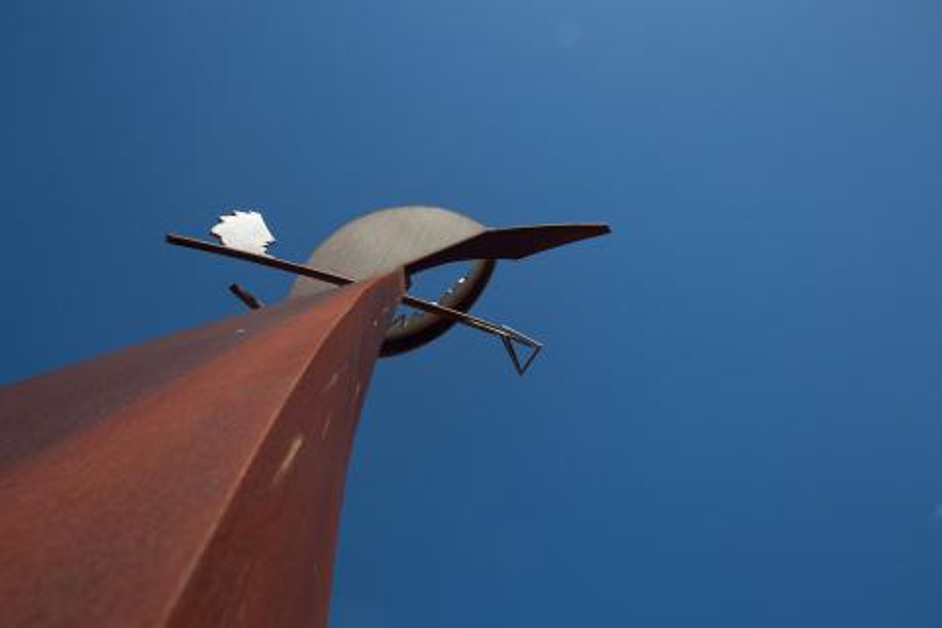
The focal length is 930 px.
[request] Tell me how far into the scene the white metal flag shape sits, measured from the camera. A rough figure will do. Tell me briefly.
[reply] Somewhere near 4.5 meters.
